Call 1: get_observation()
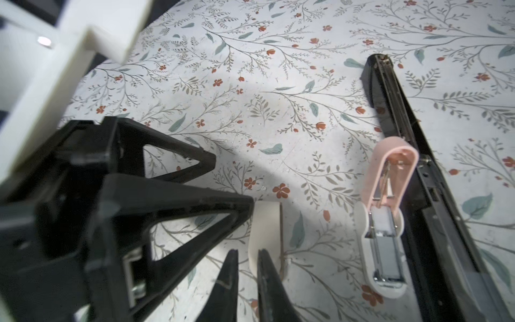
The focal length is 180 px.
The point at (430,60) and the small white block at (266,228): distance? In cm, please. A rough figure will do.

Approximately 31 cm.

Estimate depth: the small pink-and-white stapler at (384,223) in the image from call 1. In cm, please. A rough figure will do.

Approximately 15 cm.

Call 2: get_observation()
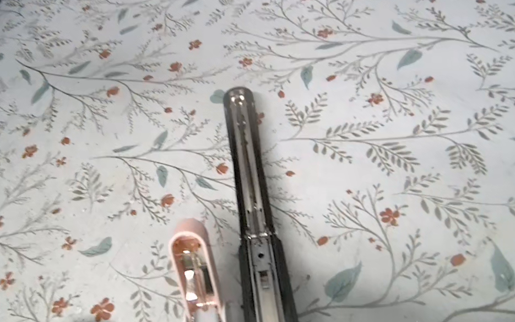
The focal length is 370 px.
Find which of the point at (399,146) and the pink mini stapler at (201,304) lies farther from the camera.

The point at (399,146).

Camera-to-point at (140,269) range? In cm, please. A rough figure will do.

Approximately 27 cm.

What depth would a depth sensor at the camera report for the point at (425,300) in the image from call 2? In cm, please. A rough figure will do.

Approximately 24 cm.

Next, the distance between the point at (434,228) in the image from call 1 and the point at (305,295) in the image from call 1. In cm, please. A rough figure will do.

Approximately 11 cm.

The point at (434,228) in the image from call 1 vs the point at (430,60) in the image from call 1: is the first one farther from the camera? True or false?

False.

